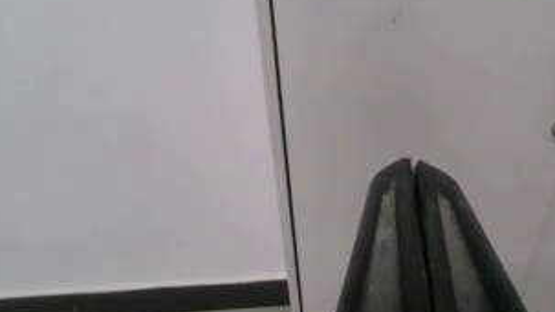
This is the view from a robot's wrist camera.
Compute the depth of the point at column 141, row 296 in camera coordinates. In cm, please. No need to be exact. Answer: 107
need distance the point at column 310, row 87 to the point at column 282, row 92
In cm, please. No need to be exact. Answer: 2
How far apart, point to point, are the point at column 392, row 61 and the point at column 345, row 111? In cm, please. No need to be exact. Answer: 5
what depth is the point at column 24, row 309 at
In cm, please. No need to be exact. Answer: 108
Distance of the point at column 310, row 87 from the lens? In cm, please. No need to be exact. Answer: 44
